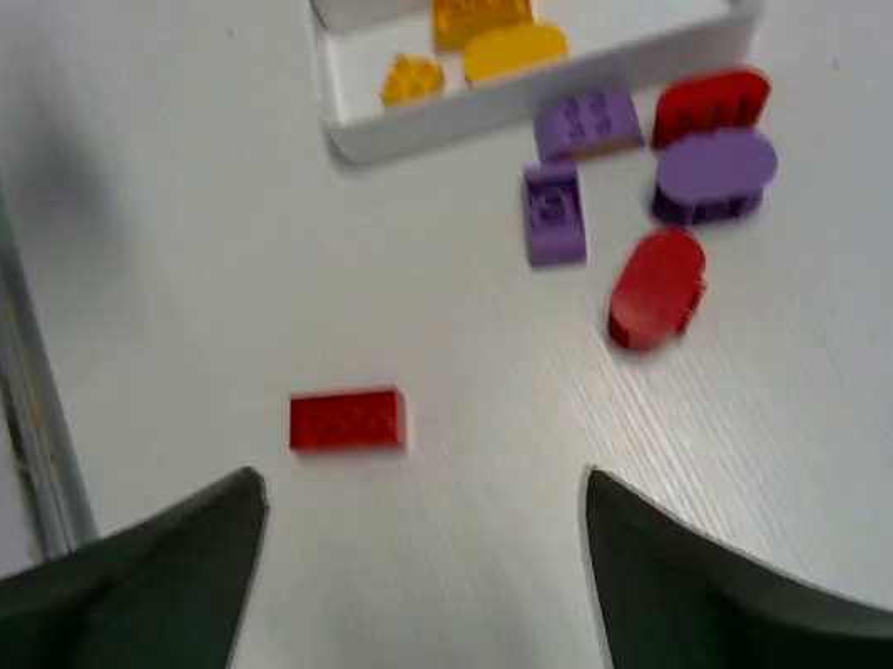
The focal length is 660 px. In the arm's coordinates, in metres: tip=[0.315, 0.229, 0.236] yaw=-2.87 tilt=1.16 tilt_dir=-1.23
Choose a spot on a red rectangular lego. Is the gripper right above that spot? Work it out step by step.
Red rectangular lego: at (360, 418)
Spot straight below the gripper: (506, 548)
Offset right in the image: about -0.080 m
Offset up in the image: about 0.070 m
Image right, in the arm's axes = (cos(yaw), sin(yaw)) = (cos(-2.87), sin(-2.87)) = (-0.963, -0.268)
Image up, in the arm's axes = (-sin(yaw), cos(yaw)) = (0.268, -0.963)
Move = offset right * image right + offset up * image up = -0.080 * (-0.963, -0.268) + 0.070 * (0.268, -0.963) = (0.096, -0.046) m
Target = tip + move = (0.315, 0.229) + (0.096, -0.046) = (0.411, 0.183) m
Length of the move = sqrt(0.096^2 + (-0.046)^2) = 0.106 m
Lined up (within 0.02 m)? 0.106 >= 0.02, so no
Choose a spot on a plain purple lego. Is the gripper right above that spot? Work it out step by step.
Plain purple lego: at (549, 199)
Spot straight below the gripper: (506, 548)
Offset right in the image: about 0.030 m
Offset up in the image: about 0.197 m
Image right, in the arm's axes = (cos(yaw), sin(yaw)) = (cos(-2.87), sin(-2.87)) = (-0.963, -0.268)
Image up, in the arm's axes = (-sin(yaw), cos(yaw)) = (0.268, -0.963)
Move = offset right * image right + offset up * image up = 0.030 * (-0.963, -0.268) + 0.197 * (0.268, -0.963) = (0.024, -0.198) m
Target = tip + move = (0.315, 0.229) + (0.024, -0.198) = (0.339, 0.031) m
Length of the move = sqrt(0.024^2 + (-0.198)^2) = 0.199 m
Lined up (within 0.02 m)? 0.199 >= 0.02, so no
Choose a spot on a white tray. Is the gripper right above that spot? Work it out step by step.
White tray: at (636, 42)
Spot straight below the gripper: (506, 548)
Offset right in the image: about 0.082 m
Offset up in the image: about 0.275 m
Image right, in the arm's axes = (cos(yaw), sin(yaw)) = (cos(-2.87), sin(-2.87)) = (-0.963, -0.268)
Image up, in the arm's axes = (-sin(yaw), cos(yaw)) = (0.268, -0.963)
Move = offset right * image right + offset up * image up = 0.082 * (-0.963, -0.268) + 0.275 * (0.268, -0.963) = (-0.005, -0.287) m
Target = tip + move = (0.315, 0.229) + (-0.005, -0.287) = (0.310, -0.058) m
Length of the move = sqrt((-0.005)^2 + (-0.287)^2) = 0.287 m
Lined up (within 0.02 m)? 0.287 >= 0.02, so no
